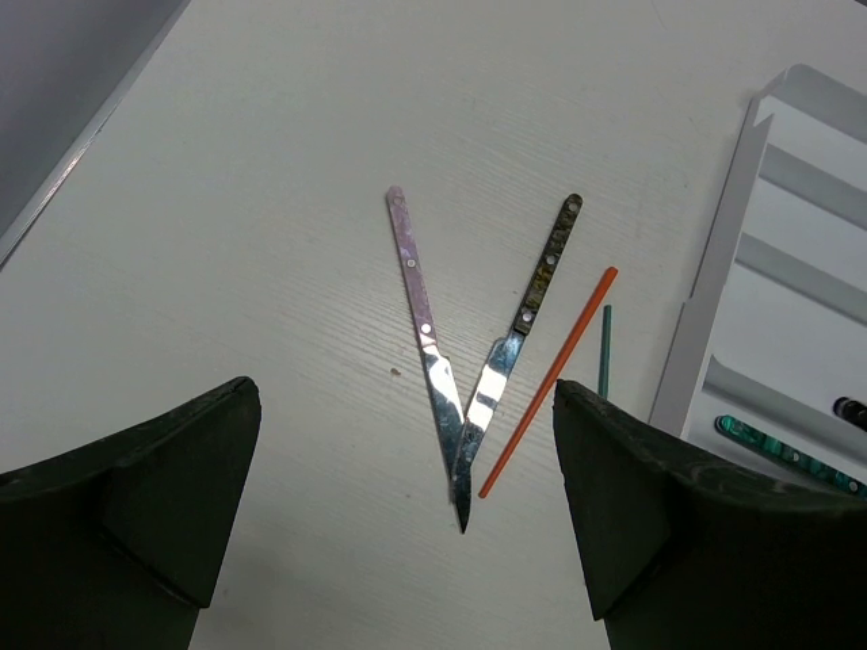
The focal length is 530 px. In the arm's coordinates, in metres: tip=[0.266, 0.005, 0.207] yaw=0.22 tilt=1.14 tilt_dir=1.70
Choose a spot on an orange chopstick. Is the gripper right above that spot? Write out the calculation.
Orange chopstick: at (591, 308)
Spot straight below the gripper: (360, 430)
Offset right in the image ~ 0.161 m
Offset up in the image ~ 0.087 m
Image right, in the arm's axes = (cos(yaw), sin(yaw)) = (cos(0.22), sin(0.22)) = (0.976, 0.218)
Image up, in the arm's axes = (-sin(yaw), cos(yaw)) = (-0.218, 0.976)
Move = offset right * image right + offset up * image up = 0.161 * (0.976, 0.218) + 0.087 * (-0.218, 0.976) = (0.138, 0.120) m
New position = tip + move = (0.266, 0.005) + (0.138, 0.120) = (0.404, 0.125) m
Distance to move = sqrt(0.138**2 + 0.120**2) = 0.183 m
Lined up (within 0.02 m)? 0.183 >= 0.02, so no
